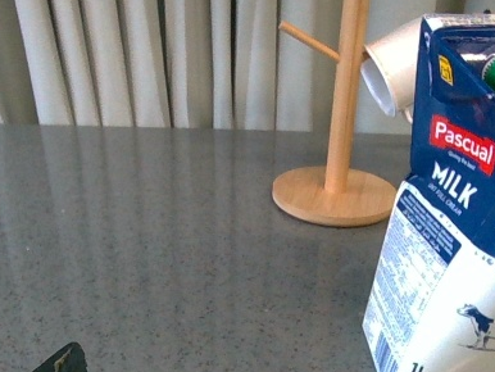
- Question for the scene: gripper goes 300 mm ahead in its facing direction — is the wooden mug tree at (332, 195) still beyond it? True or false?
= true
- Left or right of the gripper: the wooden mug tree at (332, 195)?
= right
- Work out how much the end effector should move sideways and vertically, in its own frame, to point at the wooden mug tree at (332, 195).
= 78 mm to the right, 144 mm down
